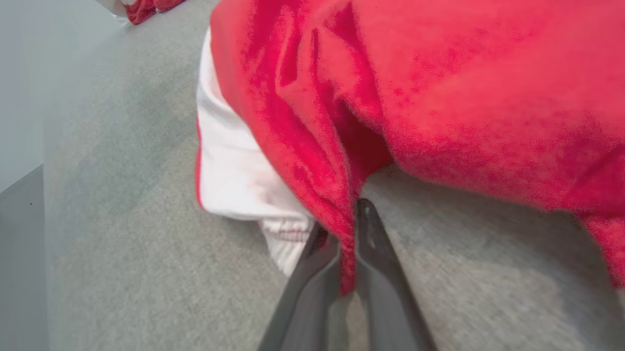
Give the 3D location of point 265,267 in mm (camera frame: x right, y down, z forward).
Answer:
(-16, 32, 109)

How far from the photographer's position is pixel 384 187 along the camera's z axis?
0.109m

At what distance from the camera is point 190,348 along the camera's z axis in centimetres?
10.3

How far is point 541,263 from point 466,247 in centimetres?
1.9

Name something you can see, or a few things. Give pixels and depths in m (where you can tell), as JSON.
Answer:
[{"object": "garment", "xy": [470, 82]}, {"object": "grey table", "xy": [119, 242], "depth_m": 0.147}]

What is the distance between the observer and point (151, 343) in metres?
0.110

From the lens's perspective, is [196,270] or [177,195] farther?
[177,195]

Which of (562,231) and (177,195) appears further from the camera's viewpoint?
(177,195)

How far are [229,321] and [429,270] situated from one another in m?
0.065

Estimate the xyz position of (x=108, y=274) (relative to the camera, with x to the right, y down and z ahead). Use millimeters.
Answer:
(-87, 42, 138)

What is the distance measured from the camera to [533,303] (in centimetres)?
7.3

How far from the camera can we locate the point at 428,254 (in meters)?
0.089

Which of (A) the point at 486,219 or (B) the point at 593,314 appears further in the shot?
(A) the point at 486,219

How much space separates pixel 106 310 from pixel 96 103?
0.648ft

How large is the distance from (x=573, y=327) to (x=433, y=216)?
0.044 meters

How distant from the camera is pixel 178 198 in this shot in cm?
14.8

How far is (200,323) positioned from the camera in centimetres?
10.6

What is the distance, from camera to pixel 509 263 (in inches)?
3.16
